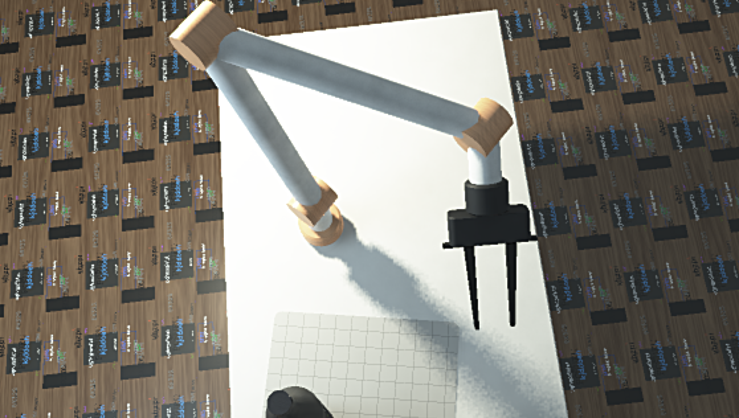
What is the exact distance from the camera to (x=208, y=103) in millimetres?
2310

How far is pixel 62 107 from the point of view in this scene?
7.669ft

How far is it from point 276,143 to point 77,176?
120.5 cm

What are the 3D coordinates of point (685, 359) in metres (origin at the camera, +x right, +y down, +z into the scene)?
(0.701, 0.334, 1.997)

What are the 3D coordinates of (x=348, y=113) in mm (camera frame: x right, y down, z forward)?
(-36, -168, 1576)

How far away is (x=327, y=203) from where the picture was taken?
137.9 centimetres

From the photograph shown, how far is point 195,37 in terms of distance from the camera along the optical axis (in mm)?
1023

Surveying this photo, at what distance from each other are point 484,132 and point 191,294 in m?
1.18

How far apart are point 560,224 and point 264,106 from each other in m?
1.14

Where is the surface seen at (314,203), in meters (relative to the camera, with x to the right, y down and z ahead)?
(-0.083, -0.009, 1.365)

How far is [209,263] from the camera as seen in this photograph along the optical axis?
216.1 centimetres

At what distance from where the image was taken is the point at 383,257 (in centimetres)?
148.0

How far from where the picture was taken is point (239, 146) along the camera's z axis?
61.80 inches

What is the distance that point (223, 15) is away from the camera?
1033 millimetres

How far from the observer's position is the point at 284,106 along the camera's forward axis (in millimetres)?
1590
